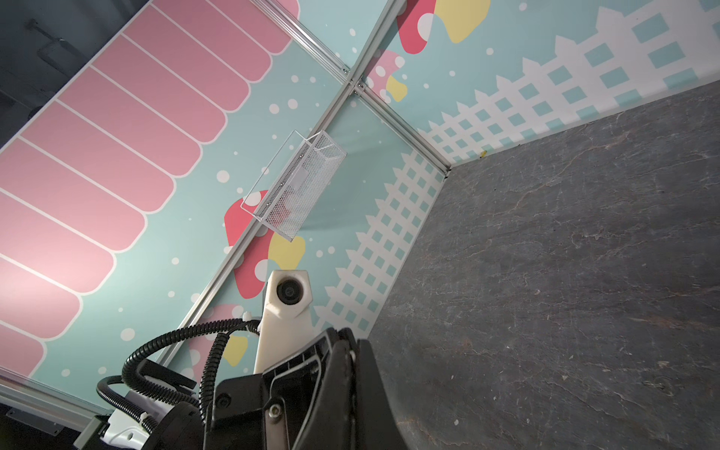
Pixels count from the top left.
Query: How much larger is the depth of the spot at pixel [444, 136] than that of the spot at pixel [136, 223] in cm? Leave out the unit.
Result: 18
